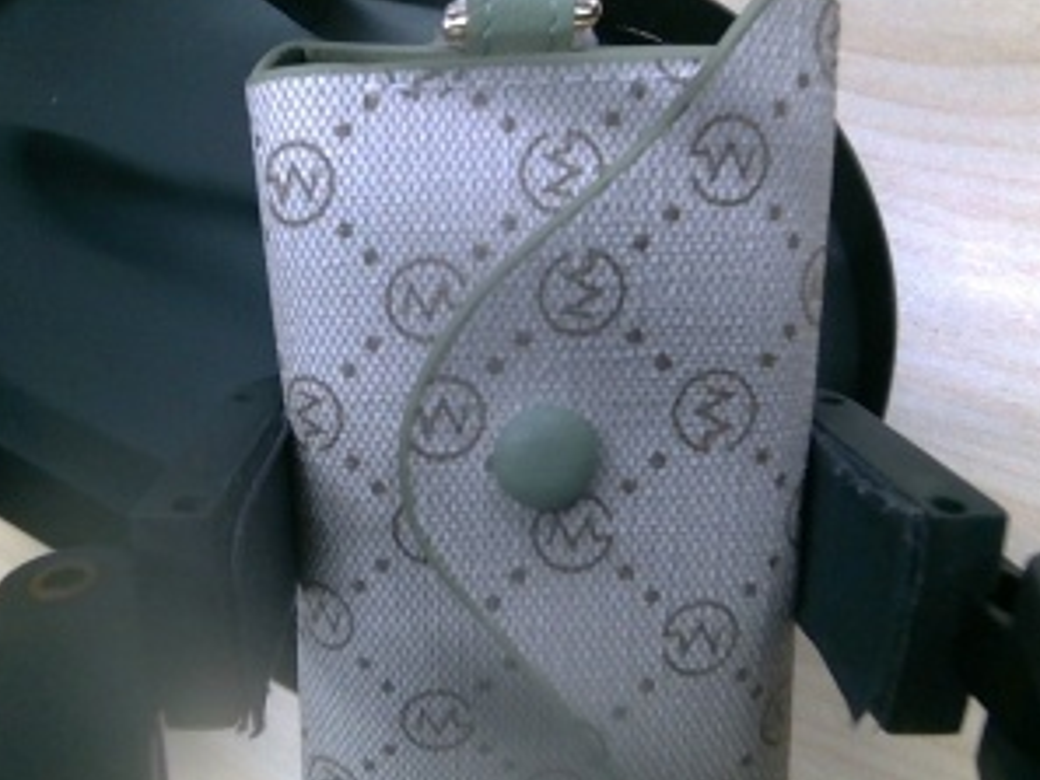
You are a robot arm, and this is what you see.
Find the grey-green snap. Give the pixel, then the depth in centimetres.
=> (548, 452), 7.6 centimeters
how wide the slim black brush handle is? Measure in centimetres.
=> not in view
